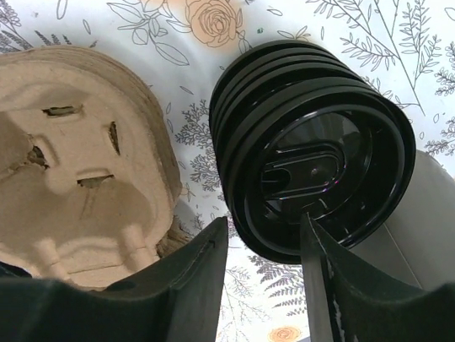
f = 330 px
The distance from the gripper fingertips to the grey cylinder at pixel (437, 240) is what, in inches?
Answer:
3.9 in
